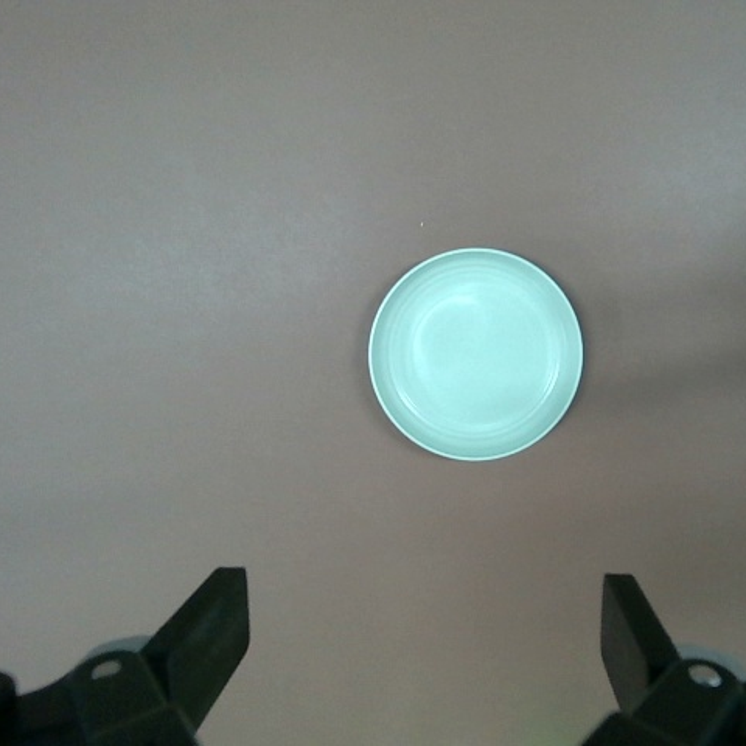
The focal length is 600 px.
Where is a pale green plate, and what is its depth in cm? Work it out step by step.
Pixel: (477, 341)
Opposite edges: (369, 354), (582, 354)
Size in pixels = 582 - 369 = 213 px
Physical size ≈ 18.7 cm
Distance = focal length × physical size / size in pixels = 600 × 18.7 / 213 = 52.7 cm
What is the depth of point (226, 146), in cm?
51.6
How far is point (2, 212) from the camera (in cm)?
53.0
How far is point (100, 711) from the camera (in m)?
0.09
